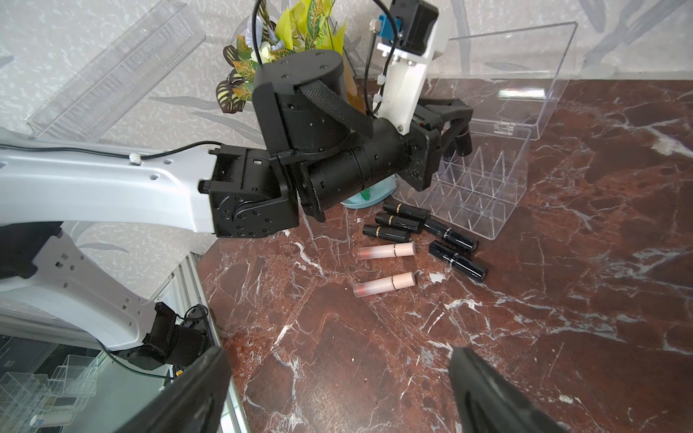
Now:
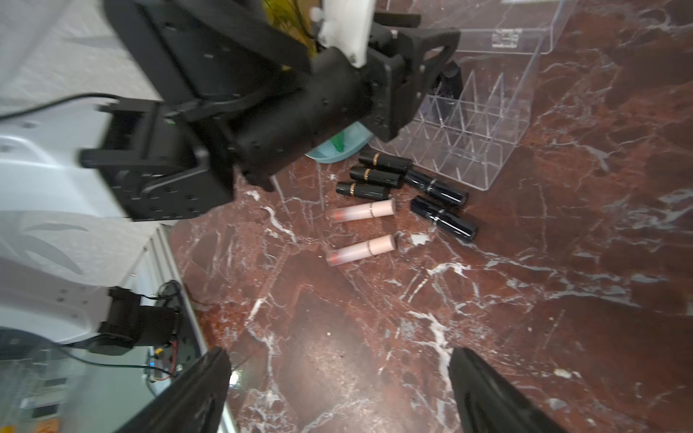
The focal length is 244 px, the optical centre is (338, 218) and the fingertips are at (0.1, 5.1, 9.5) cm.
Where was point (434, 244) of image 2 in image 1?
[449, 282]
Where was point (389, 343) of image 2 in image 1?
[410, 369]
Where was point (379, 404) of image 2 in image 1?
[401, 427]
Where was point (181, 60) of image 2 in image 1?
[288, 125]
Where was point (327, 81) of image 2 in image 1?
[379, 142]
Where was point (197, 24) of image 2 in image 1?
[311, 106]
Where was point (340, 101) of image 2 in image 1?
[386, 157]
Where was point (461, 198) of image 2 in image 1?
[472, 244]
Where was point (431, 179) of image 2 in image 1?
[447, 227]
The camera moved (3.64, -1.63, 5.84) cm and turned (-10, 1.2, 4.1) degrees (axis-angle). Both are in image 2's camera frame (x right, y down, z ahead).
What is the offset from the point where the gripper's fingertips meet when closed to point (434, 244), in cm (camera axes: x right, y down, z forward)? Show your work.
In image 1: (449, 282)
Lens distortion: small, but non-square pixels can throw off triangulation
Estimated depth ≈ 28.1 cm
Right of the camera ≈ 11.0 cm
Down from the camera ≈ 2.8 cm
Offset = (right, down, depth) - fingertips = (11.0, 2.8, 28.1) - (0.1, 5.1, 9.5) = (10.9, -2.3, 18.6) cm
If I closed now, would that point be between the fingertips? no
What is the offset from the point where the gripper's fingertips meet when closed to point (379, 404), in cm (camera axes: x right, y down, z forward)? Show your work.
In image 1: (401, 427)
Lens distortion: small
Corrected for the turn = (401, 427) rotated by (10, -1.2, -4.1) degrees = (400, 357)
Parallax in y = 357 - 404 = -47 px
Pixels from centre = 357 - 218 = 139 px
Depth = (focal length × move down - pixels from centre × move ahead) / parallax = (244 × (-1.63) - 139 × 5.84) / (-47) = (-397.72 - 811.76) / (-47) = -1209.48 / (-47) = 25.7 cm
Right of the camera ≈ 4.4 cm
Down from the camera ≈ 18.3 cm
Offset = (right, down, depth) - fingertips = (4.4, 18.3, 25.7) - (0.1, 5.1, 9.5) = (4.3, 13.2, 16.2) cm
If I closed now, would that point be between the fingertips? no
